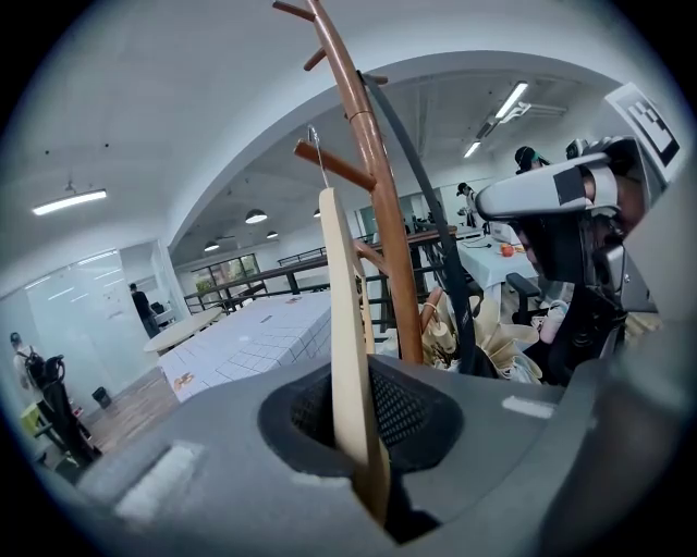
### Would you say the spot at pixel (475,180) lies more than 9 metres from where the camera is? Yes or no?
No.

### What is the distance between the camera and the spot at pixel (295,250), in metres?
About 6.269 metres.

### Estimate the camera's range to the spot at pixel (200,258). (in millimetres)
About 4266 millimetres.

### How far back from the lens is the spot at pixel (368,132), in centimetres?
About 14.9 centimetres.

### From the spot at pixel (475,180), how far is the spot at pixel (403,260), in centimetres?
About 603.7 centimetres.

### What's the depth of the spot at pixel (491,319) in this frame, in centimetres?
About 28.3 centimetres.

